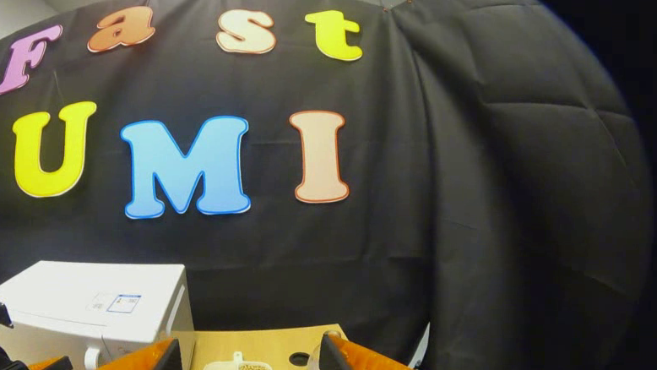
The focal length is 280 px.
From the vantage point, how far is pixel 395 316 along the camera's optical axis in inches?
31.44

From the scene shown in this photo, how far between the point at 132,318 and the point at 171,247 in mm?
377

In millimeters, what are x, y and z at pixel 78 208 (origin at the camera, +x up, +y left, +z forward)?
(-41, 656, 489)

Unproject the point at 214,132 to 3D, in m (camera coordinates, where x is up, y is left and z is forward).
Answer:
(0.168, 0.290, 0.662)

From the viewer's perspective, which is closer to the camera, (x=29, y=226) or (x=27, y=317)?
(x=27, y=317)

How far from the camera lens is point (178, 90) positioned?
2.046 ft

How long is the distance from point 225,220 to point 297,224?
0.659 ft

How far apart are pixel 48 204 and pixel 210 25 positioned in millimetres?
792

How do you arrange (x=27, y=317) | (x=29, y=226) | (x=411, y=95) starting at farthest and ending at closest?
(x=411, y=95) → (x=29, y=226) → (x=27, y=317)

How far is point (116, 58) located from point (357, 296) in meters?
1.133

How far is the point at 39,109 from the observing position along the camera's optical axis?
41.4cm

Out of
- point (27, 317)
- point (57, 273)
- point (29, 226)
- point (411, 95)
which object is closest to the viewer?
point (27, 317)

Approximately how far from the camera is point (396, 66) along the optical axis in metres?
0.845

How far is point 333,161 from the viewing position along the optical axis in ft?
2.568

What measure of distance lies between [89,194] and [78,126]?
0.229 m

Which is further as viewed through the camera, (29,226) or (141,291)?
(29,226)

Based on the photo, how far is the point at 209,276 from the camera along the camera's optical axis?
0.641 metres

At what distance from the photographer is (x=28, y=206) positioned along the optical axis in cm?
40.1

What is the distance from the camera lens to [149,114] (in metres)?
0.590

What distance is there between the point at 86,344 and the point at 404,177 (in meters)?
0.865

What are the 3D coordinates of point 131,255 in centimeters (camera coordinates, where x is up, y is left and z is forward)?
(-20.3, 52.0, 55.5)

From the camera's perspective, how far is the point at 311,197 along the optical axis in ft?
2.479
